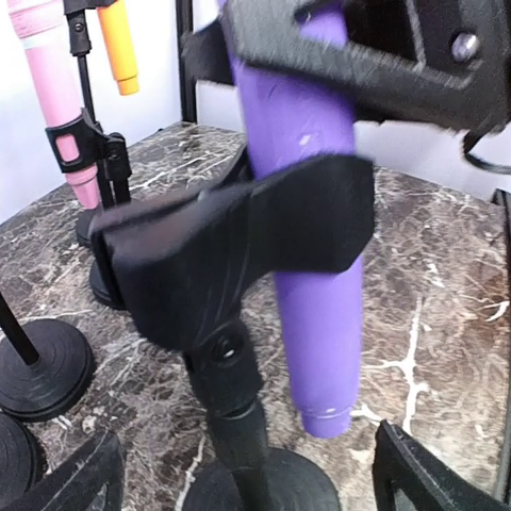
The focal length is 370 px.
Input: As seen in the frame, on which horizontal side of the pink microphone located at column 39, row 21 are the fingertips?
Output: right
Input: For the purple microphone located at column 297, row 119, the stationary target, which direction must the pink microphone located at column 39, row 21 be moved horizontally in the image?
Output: right
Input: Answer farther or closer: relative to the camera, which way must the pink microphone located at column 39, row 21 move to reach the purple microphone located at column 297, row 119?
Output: closer
